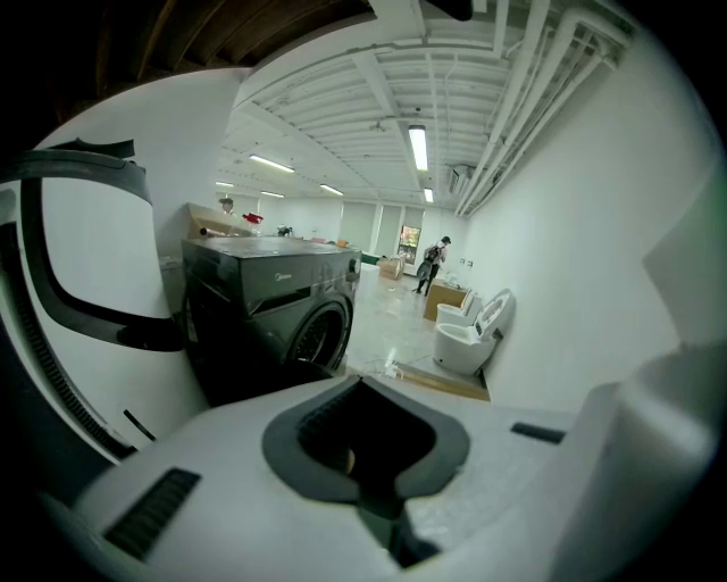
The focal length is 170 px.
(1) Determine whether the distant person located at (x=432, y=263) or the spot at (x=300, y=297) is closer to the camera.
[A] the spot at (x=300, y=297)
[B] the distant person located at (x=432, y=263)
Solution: [A]
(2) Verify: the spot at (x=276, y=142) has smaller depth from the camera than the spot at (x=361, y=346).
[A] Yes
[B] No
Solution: [B]
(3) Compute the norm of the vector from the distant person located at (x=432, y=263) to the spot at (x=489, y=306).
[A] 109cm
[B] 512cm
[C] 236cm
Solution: [C]
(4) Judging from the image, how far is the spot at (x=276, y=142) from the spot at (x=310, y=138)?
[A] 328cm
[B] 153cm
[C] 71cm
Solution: [C]
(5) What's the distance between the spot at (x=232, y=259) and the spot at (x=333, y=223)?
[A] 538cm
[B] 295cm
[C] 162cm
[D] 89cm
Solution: [A]
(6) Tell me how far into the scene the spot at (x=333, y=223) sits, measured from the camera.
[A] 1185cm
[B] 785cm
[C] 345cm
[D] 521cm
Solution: [D]
